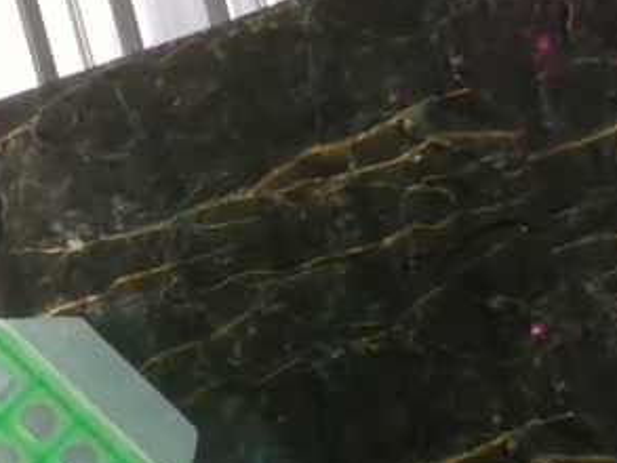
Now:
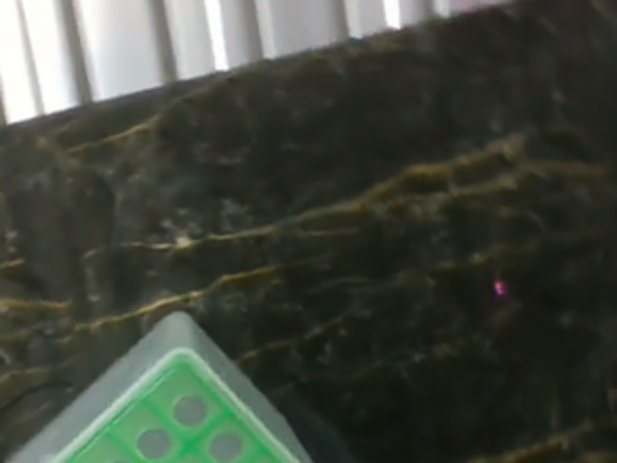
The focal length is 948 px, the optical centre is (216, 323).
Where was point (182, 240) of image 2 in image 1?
[73, 243]
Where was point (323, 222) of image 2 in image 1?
[217, 213]
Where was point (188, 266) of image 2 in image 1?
[82, 269]
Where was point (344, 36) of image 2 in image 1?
[222, 19]
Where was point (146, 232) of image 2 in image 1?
[36, 237]
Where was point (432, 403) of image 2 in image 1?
[354, 403]
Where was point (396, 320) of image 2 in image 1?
[305, 314]
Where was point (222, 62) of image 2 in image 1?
[99, 58]
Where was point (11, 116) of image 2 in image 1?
out of view
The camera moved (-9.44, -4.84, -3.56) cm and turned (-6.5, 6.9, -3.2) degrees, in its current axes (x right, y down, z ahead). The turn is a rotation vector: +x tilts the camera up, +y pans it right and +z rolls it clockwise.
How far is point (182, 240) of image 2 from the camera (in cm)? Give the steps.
Same point in image 1: (73, 243)
Lens distortion: small
Without the rotation = (73, 243) rotated by (6.5, -6.9, 3.2) degrees = (-42, 118)
Shift in x = -42 − 182 = -224 px
Pixels from centre = -42 − 216 = -258 px
Depth = (focal length × move right − pixels from centre × move ahead) ÷ shift = (948 × (-9.44) − (-258) × (-3.56)) ÷ (-224) = (-8949.12 − 918.48) ÷ (-224) = -9867.6 ÷ (-224) = 44.1 cm
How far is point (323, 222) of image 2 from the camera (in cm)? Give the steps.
Same point in image 1: (217, 213)
Lens distortion: small
Without the rotation = (217, 213) rotated by (6.5, -6.9, 3.2) degrees = (110, 98)
Shift in x = 110 − 323 = -213 px
Pixels from centre = 110 − 216 = -106 px
Depth = (focal length × move right − pixels from centre × move ahead) ÷ shift = (948 × (-9.44) − (-106) × (-3.56)) ÷ (-213) = (-8949.12 − 377.36) ÷ (-213) = -9326.48 ÷ (-213) = 43.8 cm
